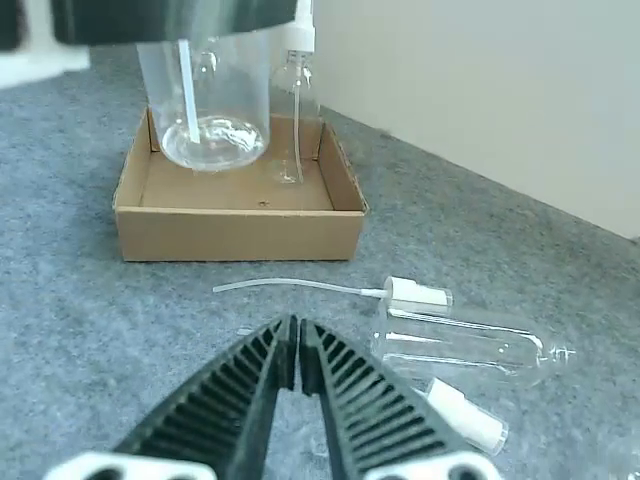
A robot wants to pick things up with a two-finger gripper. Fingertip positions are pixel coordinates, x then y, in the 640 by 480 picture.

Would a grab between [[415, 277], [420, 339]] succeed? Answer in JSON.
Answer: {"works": true}

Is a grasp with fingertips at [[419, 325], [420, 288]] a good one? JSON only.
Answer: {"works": true}

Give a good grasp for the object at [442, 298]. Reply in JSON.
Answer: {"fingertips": [[396, 270], [421, 344]]}

